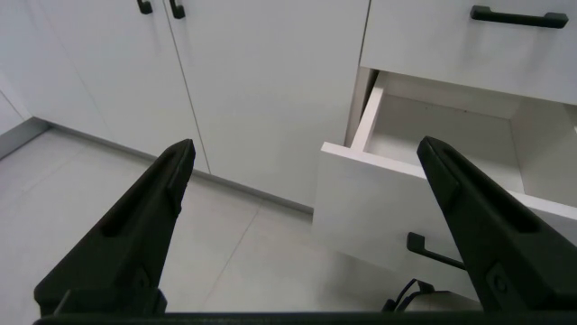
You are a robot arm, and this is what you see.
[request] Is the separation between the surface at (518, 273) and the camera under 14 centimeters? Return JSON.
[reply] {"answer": true}
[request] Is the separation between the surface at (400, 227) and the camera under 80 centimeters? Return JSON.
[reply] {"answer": true}
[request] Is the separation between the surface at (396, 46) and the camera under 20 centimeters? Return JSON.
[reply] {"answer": false}
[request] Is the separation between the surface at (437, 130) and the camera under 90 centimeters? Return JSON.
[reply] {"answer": true}
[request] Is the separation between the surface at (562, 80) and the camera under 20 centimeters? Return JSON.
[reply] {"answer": false}
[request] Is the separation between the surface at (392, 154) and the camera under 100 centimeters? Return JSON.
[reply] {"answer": true}
